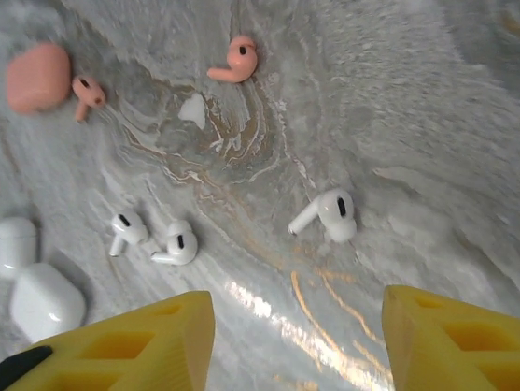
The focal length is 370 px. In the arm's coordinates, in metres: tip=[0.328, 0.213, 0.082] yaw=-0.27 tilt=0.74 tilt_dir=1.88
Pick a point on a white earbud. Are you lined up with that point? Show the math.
White earbud: pixel (330, 215)
Where the gripper would land if lowered vertically: (370, 271)
Gap right in the picture ≈ -0.011 m
Gap up in the picture ≈ 0.023 m
Picture right, in the arm's axes = (cos(yaw), sin(yaw)) = (cos(-0.27), sin(-0.27)) = (0.964, -0.267)
Picture up, in the arm's axes = (-sin(yaw), cos(yaw)) = (0.267, 0.964)
Move = gap right * picture right + gap up * picture up = -0.011 * (0.964, -0.267) + 0.023 * (0.267, 0.964) = (-0.004, 0.025) m
Target = tip + move = (0.328, 0.213) + (-0.004, 0.025) = (0.324, 0.238) m
Distance to move = sqrt((-0.004)^2 + 0.025^2) = 0.025 m
Lined up (within 0.02 m)? 0.025 >= 0.02, so no
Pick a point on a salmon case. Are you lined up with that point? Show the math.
Salmon case: pixel (37, 78)
Where the gripper would land if lowered vertically: (370, 271)
Gap right in the picture ≈ -0.224 m
Gap up in the picture ≈ 0.119 m
Picture right, in the arm's axes = (cos(yaw), sin(yaw)) = (cos(-0.27), sin(-0.27)) = (0.964, -0.267)
Picture up, in the arm's axes = (-sin(yaw), cos(yaw)) = (0.267, 0.964)
Move = gap right * picture right + gap up * picture up = -0.224 * (0.964, -0.267) + 0.119 * (0.267, 0.964) = (-0.184, 0.175) m
Target = tip + move = (0.328, 0.213) + (-0.184, 0.175) = (0.144, 0.388) m
Distance to move = sqrt((-0.184)^2 + 0.175^2) = 0.254 m
Lined up (within 0.02 m)? 0.254 >= 0.02, so no
